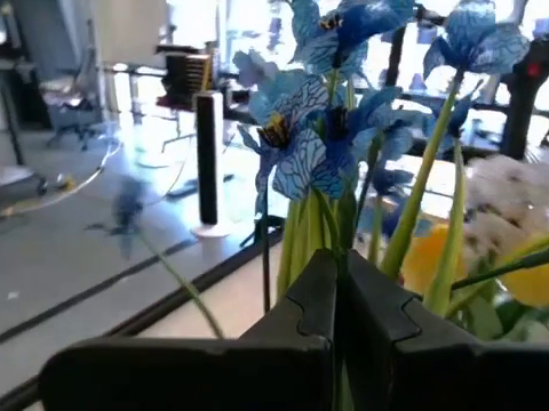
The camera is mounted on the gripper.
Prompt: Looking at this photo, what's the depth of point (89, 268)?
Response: ~2251 mm

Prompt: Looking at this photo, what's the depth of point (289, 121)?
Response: ~112 mm

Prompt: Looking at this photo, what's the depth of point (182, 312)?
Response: ~580 mm

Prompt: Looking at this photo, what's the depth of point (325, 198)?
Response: ~112 mm

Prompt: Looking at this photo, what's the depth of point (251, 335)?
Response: ~60 mm

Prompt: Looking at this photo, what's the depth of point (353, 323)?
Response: ~80 mm

